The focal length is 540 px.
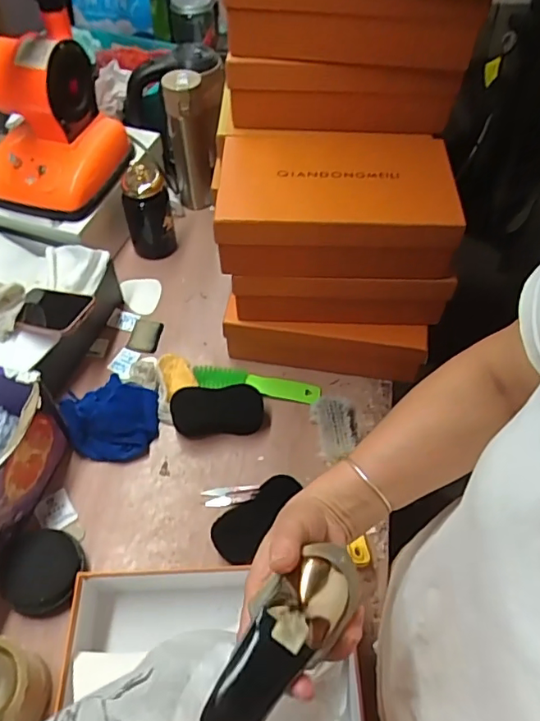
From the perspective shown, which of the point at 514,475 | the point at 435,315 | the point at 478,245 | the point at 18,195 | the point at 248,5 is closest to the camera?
the point at 514,475

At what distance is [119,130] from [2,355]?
44.0cm

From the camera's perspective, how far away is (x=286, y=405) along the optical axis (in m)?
0.790

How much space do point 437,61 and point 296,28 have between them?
0.168 metres

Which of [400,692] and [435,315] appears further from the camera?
[435,315]

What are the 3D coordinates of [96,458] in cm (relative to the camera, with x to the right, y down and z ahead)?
(-23.6, 13.3, 73.6)

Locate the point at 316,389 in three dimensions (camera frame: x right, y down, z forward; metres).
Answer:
(0.068, 0.043, 0.798)

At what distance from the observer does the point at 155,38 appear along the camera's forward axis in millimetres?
1147

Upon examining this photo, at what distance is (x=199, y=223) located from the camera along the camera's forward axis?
1.020 metres

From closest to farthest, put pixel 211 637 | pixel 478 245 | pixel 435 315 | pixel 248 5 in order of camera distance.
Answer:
1. pixel 211 637
2. pixel 248 5
3. pixel 435 315
4. pixel 478 245

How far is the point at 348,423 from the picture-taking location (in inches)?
28.77

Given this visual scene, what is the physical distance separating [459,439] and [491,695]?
19.5cm

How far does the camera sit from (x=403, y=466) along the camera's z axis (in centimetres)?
44.9

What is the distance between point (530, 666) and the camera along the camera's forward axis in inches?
10.39

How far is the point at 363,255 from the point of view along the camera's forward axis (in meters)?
0.656

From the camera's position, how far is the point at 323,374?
818 millimetres

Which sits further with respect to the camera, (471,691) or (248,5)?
(248,5)

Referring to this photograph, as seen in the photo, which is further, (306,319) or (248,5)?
(306,319)

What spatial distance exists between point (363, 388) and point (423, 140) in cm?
35.0

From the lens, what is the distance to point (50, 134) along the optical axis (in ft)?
2.737

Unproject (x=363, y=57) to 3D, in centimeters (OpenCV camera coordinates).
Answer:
(11.3, -36.4, 64.9)

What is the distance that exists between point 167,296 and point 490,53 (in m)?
0.689

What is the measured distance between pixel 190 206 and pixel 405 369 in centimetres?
54.7
